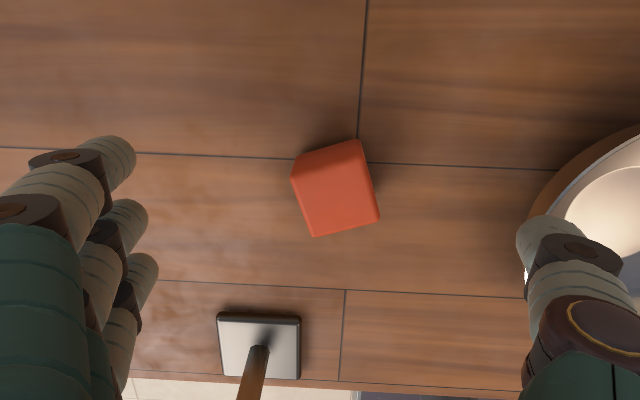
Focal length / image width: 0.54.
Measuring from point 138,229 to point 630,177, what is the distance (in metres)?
0.328

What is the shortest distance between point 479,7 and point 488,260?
19.2 cm

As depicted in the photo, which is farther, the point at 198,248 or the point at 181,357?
the point at 181,357

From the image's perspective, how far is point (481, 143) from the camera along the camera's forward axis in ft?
0.837

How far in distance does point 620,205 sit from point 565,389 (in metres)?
0.235

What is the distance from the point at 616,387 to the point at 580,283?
5.1 centimetres

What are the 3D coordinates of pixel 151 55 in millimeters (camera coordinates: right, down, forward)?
(-113, -97, 239)

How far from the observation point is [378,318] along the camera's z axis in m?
0.330

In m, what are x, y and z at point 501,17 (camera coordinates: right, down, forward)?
(0.113, -0.113, 0.221)

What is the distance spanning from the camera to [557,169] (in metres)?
0.261

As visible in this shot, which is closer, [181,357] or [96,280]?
[96,280]

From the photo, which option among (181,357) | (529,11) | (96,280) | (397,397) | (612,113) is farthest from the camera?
(397,397)

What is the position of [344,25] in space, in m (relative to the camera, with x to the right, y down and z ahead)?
(0.016, -0.111, 0.226)

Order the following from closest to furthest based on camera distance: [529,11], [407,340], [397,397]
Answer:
[529,11] < [407,340] < [397,397]

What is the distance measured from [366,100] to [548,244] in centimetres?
14.2

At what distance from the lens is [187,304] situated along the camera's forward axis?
13.07 inches

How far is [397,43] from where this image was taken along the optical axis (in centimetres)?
22.9

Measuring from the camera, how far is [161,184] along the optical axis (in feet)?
0.918

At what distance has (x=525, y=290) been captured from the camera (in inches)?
6.91

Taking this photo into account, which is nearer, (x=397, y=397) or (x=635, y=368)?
(x=635, y=368)

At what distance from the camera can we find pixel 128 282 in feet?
0.625

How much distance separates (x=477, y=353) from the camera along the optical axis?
0.343 metres

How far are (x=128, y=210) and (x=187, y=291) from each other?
15.4 centimetres
